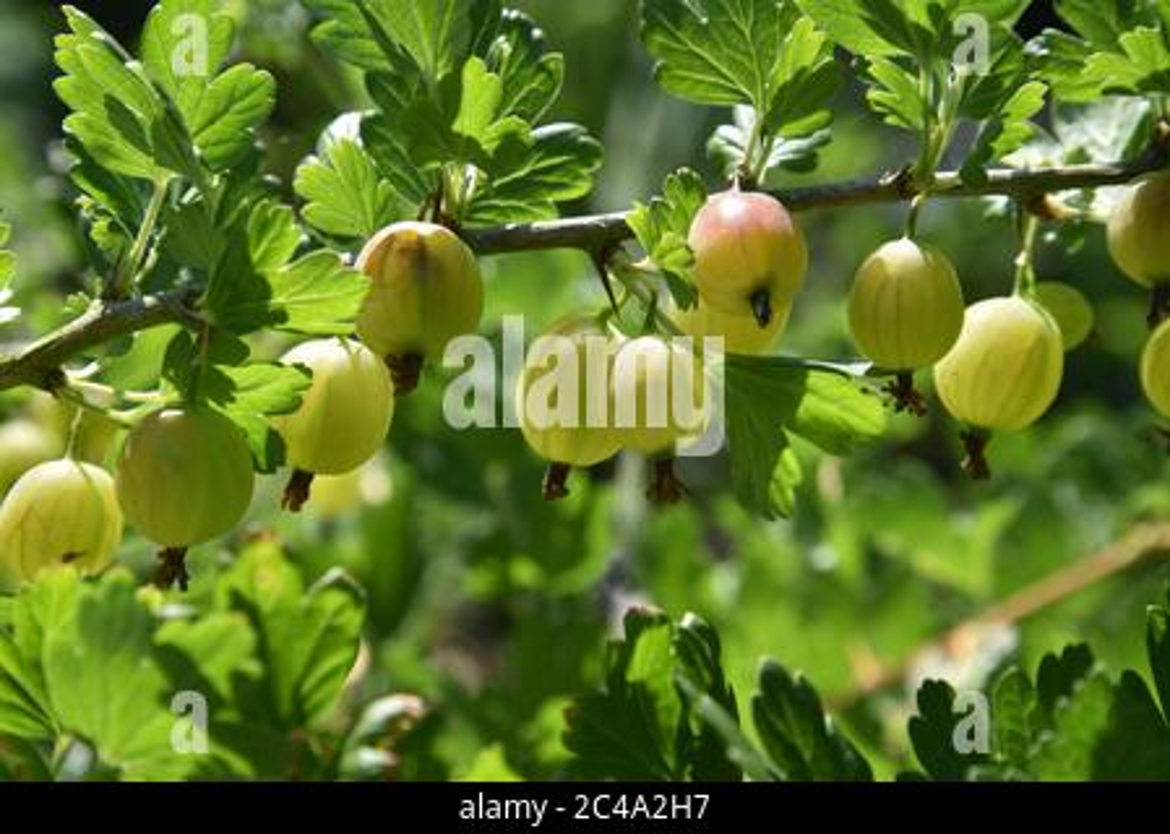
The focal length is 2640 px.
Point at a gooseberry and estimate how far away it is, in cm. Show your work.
Location: (1001, 371)
Edge pixels: (968, 467), (1027, 301)
Apparent size = √((1027 − 968)² + (467 − 301)²) = 176 px
Physical size ≈ 2.3 cm
Distance from the camera = focal length × physical size / apparent size = 2640 × 2.3 / 176 = 34.5 cm
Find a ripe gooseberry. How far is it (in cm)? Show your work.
Location: (569, 400)
Edge pixels: (561, 496), (574, 316)
Apparent size = √((574 − 561)² + (496 − 316)²) = 180 px
Physical size ≈ 2.2 cm
Distance from the camera = focal length × physical size / apparent size = 2640 × 2.2 / 180 = 32.3 cm
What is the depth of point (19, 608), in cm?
34.7
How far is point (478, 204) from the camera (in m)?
0.330
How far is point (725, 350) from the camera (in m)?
0.338
